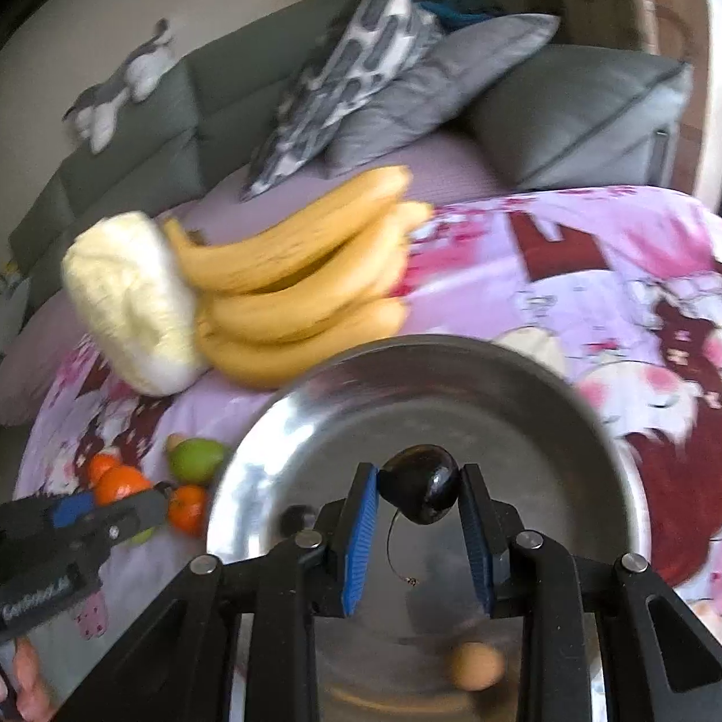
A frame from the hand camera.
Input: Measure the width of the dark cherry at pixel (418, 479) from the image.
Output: 3 cm
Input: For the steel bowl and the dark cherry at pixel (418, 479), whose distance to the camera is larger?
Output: the steel bowl
